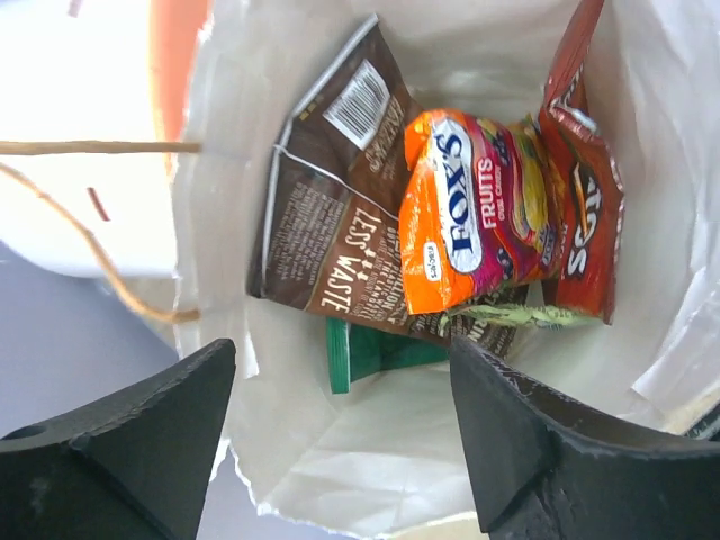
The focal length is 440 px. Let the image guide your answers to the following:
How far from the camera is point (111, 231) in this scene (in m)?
0.271

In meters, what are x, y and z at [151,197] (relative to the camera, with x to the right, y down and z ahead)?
(-0.121, -0.043, 0.246)

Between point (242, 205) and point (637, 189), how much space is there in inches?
8.90

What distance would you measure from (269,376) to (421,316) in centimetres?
13.6

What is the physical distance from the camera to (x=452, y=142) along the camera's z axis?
27.0cm

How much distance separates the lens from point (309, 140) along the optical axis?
249 millimetres

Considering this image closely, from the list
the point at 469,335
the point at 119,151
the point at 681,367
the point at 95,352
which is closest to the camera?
the point at 119,151

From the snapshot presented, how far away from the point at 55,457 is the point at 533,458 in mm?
76

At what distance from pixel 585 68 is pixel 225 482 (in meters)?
0.507

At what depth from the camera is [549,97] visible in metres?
0.204

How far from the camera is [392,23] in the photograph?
9.67 inches

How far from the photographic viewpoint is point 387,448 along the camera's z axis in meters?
0.227

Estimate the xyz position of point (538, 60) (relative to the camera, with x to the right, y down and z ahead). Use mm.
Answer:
(124, -153, 311)

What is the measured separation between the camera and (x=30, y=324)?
50.3 centimetres

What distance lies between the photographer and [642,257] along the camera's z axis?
0.237 m

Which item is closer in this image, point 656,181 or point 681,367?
point 681,367

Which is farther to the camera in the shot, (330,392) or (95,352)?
(95,352)

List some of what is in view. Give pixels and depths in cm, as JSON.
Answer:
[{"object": "green packet", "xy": [377, 349], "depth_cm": 34.9}, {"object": "red packet", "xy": [579, 191], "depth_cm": 28.9}, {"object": "dark brown packet", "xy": [338, 214], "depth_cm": 26.1}, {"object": "orange packet", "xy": [473, 214], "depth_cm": 27.8}]
